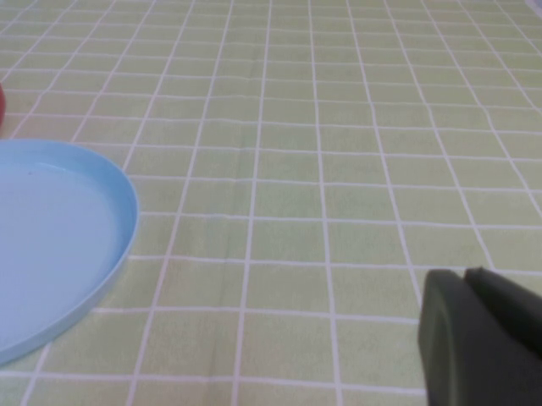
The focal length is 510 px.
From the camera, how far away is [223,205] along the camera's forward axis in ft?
1.187

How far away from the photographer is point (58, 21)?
619mm

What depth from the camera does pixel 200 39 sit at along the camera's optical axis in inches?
23.12

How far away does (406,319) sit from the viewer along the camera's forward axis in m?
0.289

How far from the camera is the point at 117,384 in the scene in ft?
0.838

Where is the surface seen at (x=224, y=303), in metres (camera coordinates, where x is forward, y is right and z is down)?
(0.295, -0.026, 0.051)

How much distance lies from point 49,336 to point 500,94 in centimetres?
44.2

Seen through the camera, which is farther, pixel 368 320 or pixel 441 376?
pixel 368 320

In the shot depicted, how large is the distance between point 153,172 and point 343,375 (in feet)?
0.701

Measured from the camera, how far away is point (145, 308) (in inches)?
11.48

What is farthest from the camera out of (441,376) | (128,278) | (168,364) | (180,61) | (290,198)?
(180,61)

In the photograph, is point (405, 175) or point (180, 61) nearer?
point (405, 175)

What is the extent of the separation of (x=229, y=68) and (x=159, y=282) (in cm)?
29.5

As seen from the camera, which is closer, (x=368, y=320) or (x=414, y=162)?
(x=368, y=320)

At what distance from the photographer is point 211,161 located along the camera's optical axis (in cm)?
40.3

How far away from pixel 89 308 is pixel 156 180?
12.5 centimetres

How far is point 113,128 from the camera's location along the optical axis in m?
0.437

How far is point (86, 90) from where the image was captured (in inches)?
19.20

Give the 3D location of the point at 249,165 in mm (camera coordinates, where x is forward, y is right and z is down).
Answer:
(400, -16, -38)

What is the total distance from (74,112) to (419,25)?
1.366 feet

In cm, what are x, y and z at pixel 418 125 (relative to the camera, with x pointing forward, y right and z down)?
(44.9, 13.0, -7.7)

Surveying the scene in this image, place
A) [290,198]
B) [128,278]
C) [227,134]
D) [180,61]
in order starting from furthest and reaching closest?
[180,61]
[227,134]
[290,198]
[128,278]

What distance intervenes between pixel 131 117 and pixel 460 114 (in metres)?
0.292
